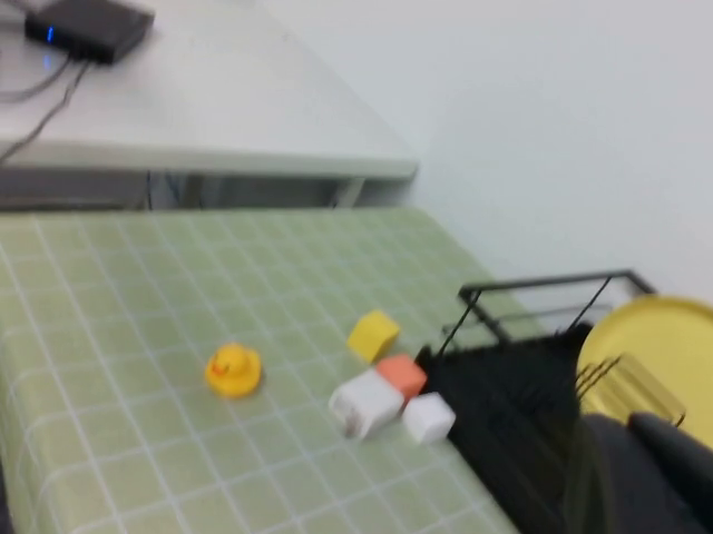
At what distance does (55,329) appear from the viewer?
567 mm

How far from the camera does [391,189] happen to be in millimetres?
1127

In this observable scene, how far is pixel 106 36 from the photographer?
3.003ft

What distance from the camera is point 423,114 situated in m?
1.06

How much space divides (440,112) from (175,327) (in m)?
0.59

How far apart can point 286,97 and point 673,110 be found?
21.92 inches

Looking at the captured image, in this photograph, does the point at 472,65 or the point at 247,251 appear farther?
the point at 472,65

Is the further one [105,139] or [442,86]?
[442,86]

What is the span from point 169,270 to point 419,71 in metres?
0.57

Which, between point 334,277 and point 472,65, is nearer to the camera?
point 334,277

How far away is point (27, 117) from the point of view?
2.492ft

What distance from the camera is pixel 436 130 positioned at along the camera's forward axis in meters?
1.04

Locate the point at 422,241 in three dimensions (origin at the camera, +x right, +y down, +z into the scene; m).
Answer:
(0.091, -0.053, 0.893)

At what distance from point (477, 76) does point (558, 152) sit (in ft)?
0.59

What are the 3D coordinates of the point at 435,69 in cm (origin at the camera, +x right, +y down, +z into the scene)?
(12.3, -32.3, 103.1)

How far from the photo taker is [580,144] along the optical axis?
2.793 ft

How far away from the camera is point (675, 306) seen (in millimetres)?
666

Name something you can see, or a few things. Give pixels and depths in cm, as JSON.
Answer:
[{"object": "rack", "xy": [501, 389], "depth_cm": 68.4}]
